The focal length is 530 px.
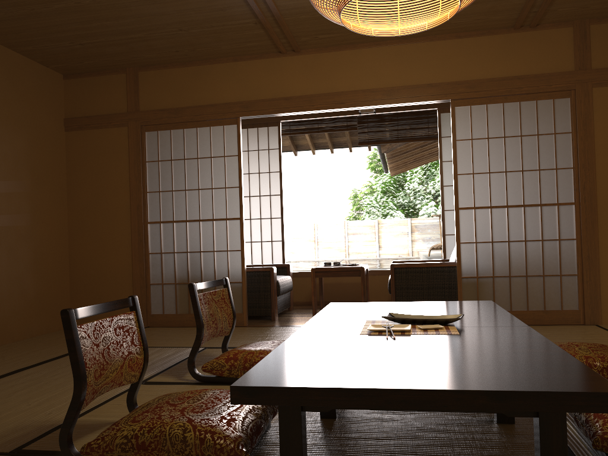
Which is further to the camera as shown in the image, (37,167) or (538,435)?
(37,167)

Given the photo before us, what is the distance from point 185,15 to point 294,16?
2.70 feet

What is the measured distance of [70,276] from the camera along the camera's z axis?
17.1ft

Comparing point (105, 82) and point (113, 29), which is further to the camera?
point (105, 82)

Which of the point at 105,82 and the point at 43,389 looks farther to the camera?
the point at 105,82

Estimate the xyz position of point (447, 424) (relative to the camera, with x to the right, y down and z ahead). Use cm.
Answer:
(57, 74, 210)

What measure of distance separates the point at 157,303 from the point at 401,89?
5.76 metres

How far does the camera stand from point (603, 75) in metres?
4.28

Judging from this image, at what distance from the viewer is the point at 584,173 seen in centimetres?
431

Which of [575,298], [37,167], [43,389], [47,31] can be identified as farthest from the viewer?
[575,298]

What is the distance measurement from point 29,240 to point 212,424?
3.66m

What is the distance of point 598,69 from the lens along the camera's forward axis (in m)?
4.29

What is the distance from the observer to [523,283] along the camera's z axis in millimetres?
7498

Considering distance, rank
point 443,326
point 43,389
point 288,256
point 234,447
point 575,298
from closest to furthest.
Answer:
point 234,447
point 443,326
point 43,389
point 575,298
point 288,256

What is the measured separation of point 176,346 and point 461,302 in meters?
2.12

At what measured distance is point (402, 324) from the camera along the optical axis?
2398 mm

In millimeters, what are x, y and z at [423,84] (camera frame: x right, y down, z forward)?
(1033, -1329, 4546)

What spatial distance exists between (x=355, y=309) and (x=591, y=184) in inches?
101

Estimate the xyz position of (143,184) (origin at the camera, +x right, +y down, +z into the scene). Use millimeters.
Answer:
(-1547, -516, 5072)

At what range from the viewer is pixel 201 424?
69.0 inches

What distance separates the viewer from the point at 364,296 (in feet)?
17.1

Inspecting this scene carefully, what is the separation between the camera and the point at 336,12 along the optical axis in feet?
7.36

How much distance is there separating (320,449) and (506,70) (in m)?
3.73
